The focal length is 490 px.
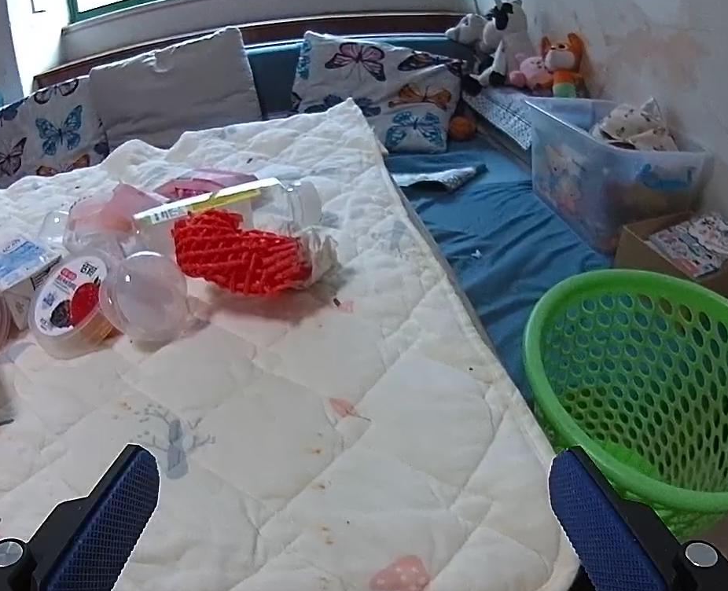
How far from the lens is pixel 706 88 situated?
0.826m

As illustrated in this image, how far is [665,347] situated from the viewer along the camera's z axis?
44.3cm

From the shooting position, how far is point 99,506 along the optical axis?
78 mm

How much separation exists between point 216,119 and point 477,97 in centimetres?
93.6

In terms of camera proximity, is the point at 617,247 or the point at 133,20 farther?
the point at 133,20

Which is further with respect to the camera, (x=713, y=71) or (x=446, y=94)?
(x=446, y=94)

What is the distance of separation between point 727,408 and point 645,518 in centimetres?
45.4

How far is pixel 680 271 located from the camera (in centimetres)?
72.9

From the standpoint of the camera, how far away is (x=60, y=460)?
238 millimetres

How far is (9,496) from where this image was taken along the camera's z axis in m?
0.212

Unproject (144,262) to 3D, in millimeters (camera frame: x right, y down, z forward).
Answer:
(-154, -24, 316)

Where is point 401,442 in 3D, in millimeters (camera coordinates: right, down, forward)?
(20, 78, 250)

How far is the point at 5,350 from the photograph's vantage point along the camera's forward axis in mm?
321

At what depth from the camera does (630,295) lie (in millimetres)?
434

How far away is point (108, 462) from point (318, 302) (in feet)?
0.606

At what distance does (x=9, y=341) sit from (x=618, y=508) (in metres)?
0.430

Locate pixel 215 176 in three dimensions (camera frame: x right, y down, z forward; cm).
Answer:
(-16.0, -13.0, 49.8)

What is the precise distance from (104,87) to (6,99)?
624 mm

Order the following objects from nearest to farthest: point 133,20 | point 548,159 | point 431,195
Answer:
point 548,159 < point 431,195 < point 133,20

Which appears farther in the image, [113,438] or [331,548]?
[113,438]

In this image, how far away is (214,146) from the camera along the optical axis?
2.180ft

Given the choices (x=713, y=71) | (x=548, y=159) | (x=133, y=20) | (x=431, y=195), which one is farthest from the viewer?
(x=133, y=20)

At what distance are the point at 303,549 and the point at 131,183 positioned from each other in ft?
1.844
